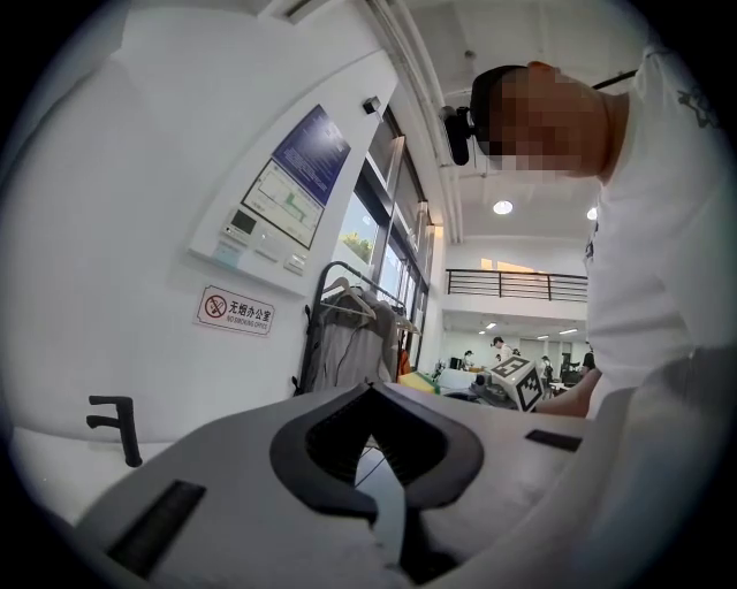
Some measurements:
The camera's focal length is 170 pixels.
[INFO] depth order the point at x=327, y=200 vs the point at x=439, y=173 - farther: The point at x=439, y=173.
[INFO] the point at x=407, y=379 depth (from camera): 0.244 meters.
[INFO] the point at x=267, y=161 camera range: 0.470 meters.
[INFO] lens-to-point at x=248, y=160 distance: 0.414 meters.
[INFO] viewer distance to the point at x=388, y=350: 0.795 meters.
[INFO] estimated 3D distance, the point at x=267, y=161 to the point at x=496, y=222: 5.275 meters.
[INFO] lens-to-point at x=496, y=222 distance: 3.841 meters.
